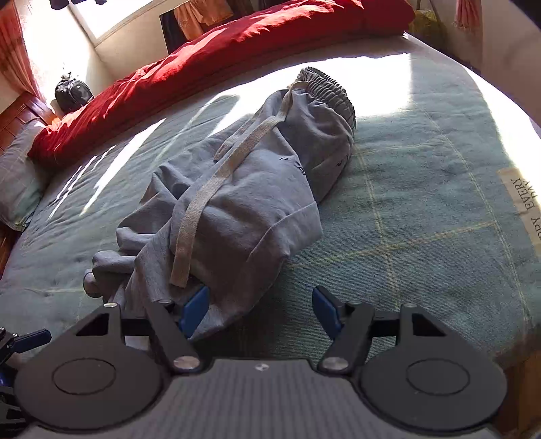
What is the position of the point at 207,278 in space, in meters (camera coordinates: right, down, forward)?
(-0.046, 0.038, 0.208)

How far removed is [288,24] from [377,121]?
0.511 metres

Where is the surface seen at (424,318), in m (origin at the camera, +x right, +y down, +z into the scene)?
(0.058, 0.030, 0.072)

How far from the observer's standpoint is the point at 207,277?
0.208 m

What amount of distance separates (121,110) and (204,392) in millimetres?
990

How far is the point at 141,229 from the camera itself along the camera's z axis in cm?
30.2

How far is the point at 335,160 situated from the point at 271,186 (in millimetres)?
126

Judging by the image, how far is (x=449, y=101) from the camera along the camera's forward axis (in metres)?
0.333

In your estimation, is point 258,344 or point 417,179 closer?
point 258,344

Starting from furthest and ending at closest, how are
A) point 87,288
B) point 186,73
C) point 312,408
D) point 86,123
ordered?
1. point 86,123
2. point 186,73
3. point 87,288
4. point 312,408

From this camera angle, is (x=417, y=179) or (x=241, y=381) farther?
(x=417, y=179)

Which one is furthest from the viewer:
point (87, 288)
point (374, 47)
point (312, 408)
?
point (374, 47)

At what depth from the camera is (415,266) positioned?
0.725ft

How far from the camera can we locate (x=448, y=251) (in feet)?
0.702

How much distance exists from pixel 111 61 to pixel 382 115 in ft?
9.005

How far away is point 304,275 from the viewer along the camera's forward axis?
25.6cm

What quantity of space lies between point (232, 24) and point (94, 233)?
0.939 m

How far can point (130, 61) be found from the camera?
184.4 cm

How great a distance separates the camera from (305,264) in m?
0.262

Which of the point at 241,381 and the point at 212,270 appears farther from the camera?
the point at 212,270

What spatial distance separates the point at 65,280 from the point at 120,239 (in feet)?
0.934

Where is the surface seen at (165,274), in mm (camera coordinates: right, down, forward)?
(-85, 37, 210)

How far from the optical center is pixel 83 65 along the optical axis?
1.495 meters
